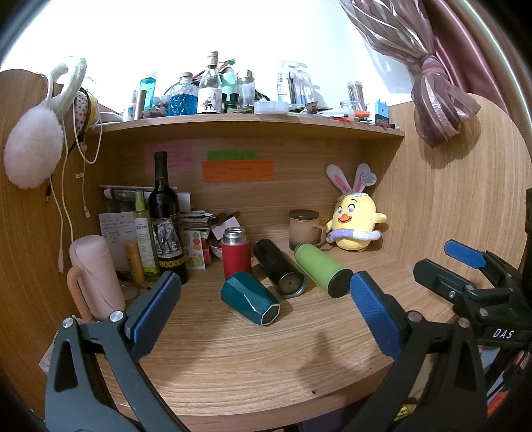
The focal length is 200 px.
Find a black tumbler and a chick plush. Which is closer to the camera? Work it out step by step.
Black tumbler: at (289, 281), depth ≈ 38.8 cm
Chick plush: at (355, 216), depth ≈ 55.2 cm
Comparison: 38.8 < 55.2
Answer: black tumbler
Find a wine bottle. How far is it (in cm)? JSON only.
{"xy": [163, 204], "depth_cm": 37.7}
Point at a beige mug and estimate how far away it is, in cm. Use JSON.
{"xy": [305, 228], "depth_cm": 57.3}
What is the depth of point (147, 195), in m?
0.398
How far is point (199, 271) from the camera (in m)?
0.492
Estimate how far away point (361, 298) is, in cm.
9.2
